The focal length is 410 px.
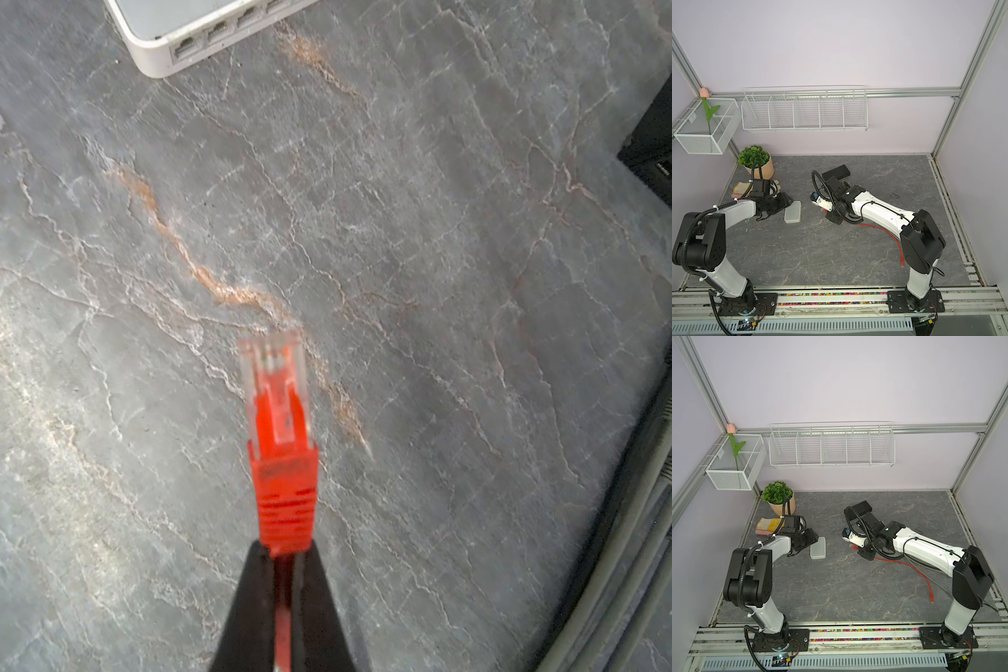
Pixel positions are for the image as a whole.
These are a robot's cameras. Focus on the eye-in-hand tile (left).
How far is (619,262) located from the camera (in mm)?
243

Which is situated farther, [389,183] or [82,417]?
[389,183]

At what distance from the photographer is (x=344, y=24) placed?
197 millimetres

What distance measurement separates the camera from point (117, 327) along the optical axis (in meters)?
0.17

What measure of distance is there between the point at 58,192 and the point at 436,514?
9.19 inches

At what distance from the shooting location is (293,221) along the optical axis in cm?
19.4

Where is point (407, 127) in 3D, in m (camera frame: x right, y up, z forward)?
(0.033, 0.096, 0.207)

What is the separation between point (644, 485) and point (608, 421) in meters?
0.03

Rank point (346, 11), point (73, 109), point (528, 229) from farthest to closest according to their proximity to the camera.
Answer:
point (528, 229)
point (346, 11)
point (73, 109)

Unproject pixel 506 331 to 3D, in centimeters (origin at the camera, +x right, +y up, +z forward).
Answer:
(8.6, 0.2, 22.7)

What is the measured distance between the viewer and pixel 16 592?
168 millimetres

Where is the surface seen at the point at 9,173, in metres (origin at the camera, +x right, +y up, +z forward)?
(-0.143, 0.067, 0.159)

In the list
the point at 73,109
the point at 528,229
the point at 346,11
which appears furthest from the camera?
the point at 528,229

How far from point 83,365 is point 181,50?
138 mm

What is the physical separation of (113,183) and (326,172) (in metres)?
0.10

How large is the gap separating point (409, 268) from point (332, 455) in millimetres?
95

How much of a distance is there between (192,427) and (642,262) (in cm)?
25.0

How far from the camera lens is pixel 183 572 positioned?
188mm

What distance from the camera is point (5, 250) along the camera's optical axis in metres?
0.16

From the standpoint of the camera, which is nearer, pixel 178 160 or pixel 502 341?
pixel 178 160

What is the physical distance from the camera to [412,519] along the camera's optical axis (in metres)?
0.22

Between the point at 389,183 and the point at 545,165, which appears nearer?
the point at 389,183

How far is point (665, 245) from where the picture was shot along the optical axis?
9.83 inches
